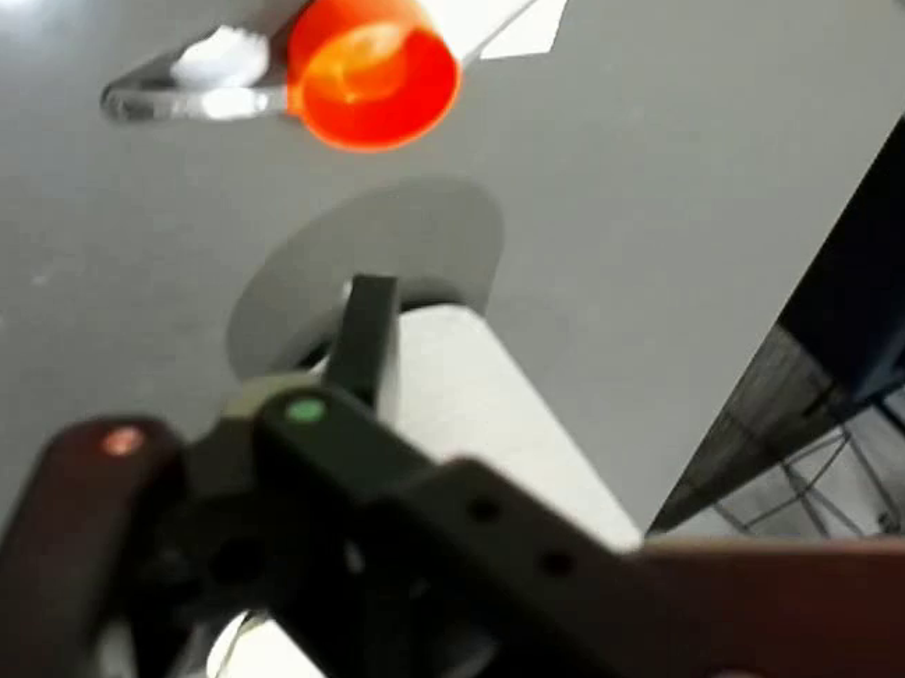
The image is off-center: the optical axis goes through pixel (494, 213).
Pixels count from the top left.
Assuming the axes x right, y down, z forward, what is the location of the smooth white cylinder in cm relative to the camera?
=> (0.0, 12.4, 60.8)
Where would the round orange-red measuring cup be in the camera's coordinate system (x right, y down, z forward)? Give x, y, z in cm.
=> (-5.1, -6.1, 46.6)
